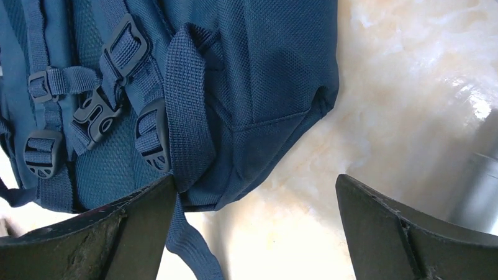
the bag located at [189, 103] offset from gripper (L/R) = Left: 2.9 cm.
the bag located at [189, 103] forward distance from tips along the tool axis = 1.0 cm.
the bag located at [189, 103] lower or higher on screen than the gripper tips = Higher.
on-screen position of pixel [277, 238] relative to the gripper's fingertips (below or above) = Below.
